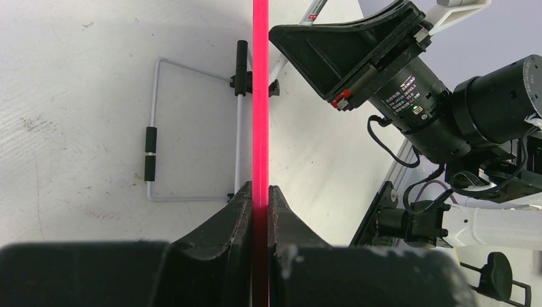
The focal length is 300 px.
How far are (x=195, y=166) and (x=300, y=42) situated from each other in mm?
179

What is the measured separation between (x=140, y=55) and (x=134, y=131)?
0.259 feet

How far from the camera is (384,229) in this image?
0.600m

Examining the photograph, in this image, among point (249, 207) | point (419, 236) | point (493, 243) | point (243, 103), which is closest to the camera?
point (249, 207)

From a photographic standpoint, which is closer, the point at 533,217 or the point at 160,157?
the point at 160,157

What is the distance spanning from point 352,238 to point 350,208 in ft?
0.196

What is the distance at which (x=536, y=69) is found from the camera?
7.96 inches

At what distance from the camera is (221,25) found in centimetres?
37.7

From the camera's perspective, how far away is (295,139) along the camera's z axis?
0.466 meters

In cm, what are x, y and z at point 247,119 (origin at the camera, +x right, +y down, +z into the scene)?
(-3.2, -4.6, 39.8)

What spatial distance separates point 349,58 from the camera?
25.4 cm

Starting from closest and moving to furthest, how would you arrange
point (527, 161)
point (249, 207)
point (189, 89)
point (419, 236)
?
point (249, 207), point (527, 161), point (189, 89), point (419, 236)

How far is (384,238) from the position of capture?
615mm

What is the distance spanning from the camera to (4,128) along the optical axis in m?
0.229

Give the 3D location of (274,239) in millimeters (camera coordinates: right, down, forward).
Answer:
(1, 23, 81)

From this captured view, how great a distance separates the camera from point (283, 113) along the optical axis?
1.476 feet

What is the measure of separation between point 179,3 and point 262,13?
0.270m

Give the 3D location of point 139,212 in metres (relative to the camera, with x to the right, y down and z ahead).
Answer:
(-0.132, 0.059, 0.296)

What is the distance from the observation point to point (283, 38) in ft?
0.871

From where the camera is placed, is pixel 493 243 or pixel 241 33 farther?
pixel 493 243

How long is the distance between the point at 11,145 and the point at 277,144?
11.70 inches

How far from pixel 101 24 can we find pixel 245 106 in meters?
0.183

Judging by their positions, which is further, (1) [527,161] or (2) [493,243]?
(2) [493,243]
